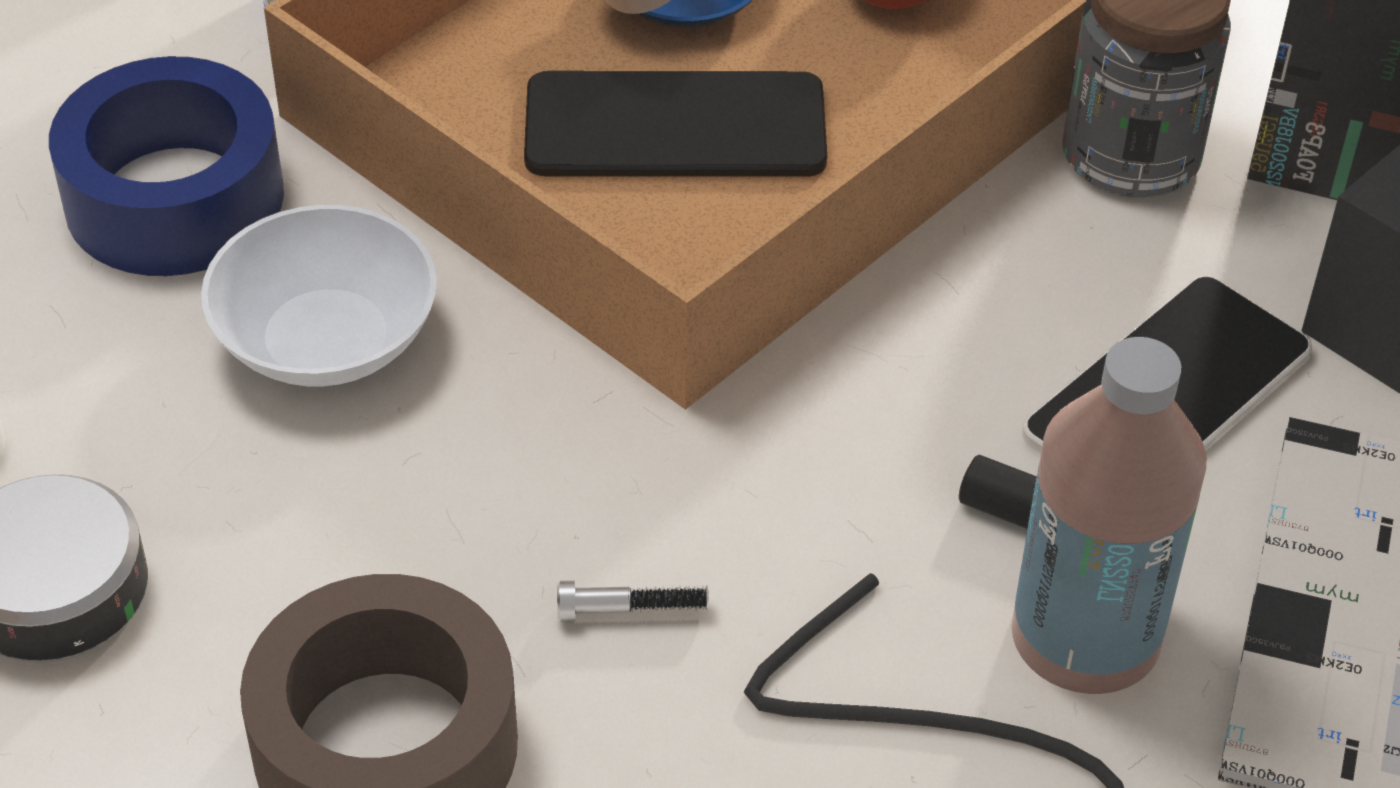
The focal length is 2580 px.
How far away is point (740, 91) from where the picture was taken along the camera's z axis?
138.5 centimetres

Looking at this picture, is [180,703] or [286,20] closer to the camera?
[180,703]

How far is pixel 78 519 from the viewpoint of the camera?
1.15 meters

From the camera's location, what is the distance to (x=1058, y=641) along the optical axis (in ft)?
3.68

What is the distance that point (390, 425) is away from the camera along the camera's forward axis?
1.24 meters

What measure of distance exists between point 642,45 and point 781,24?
0.08 metres

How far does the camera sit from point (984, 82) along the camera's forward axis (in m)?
1.30

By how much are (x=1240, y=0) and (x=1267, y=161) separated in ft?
0.49

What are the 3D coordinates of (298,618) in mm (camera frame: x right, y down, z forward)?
(-171, 96, 1104)

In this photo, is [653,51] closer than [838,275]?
No

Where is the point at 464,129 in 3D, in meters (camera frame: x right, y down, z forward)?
(-0.125, -0.141, 1.374)

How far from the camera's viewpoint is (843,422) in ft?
4.08

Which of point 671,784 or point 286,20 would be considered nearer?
point 671,784

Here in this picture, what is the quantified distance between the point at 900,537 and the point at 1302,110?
32.2cm

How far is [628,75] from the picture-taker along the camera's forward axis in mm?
1392

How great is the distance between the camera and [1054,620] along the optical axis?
1115 mm

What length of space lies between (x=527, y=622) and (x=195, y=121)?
36.0cm
